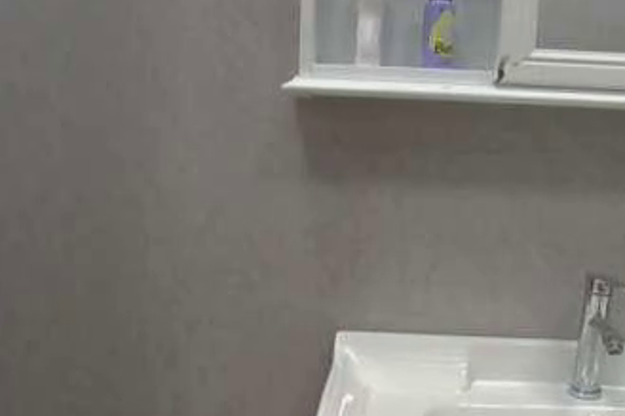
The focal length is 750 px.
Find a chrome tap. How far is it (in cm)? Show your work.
Position in the image: (597, 337)
Endpoints: (591, 399), (610, 278)
Span in pixels = sqrt((610 - 591)**2 + (399 - 278)**2) = 122 px
Actual span ~ 19.1 cm
Depth = focal length * actual span / span in pixels = 750 * 19.1 / 122 = 117.4 cm
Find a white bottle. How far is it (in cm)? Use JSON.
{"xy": [369, 37], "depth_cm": 104.2}
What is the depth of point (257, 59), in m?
1.125
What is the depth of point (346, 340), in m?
1.185
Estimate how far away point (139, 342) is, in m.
1.221
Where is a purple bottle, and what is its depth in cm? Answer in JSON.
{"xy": [441, 10], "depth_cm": 102.1}
